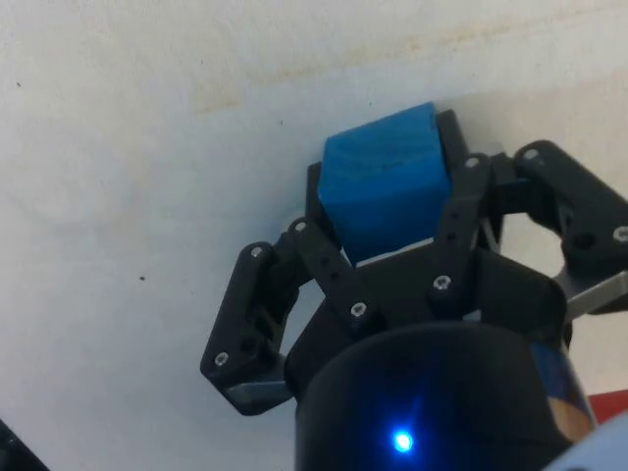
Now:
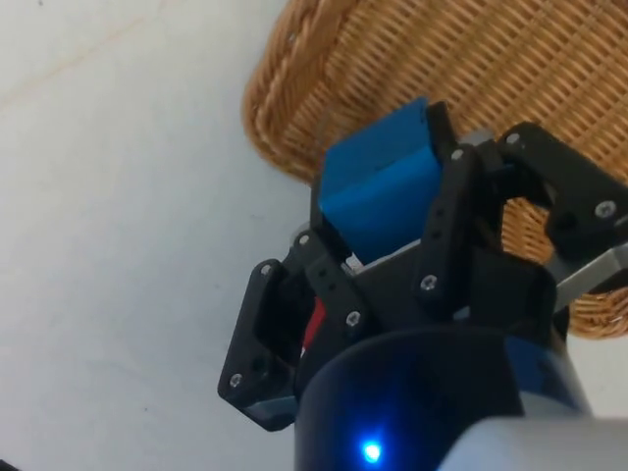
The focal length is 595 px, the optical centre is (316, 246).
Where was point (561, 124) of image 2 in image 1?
out of view
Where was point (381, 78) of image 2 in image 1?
out of view
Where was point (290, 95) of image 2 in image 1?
out of view
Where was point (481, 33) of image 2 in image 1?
out of view
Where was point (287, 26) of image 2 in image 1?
out of view
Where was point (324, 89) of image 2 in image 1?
out of view
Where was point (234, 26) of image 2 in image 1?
out of view
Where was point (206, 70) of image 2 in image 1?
out of view
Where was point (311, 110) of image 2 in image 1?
out of view
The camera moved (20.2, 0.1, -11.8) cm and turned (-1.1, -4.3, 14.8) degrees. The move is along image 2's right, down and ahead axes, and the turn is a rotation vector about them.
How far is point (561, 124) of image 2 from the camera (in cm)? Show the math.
Same point in image 1: out of view, so can't triangulate
Depth by eye ≈ 35.5 cm
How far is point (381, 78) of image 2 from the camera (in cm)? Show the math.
Same point in image 1: out of view, so can't triangulate
Depth by eye ≈ 33.7 cm
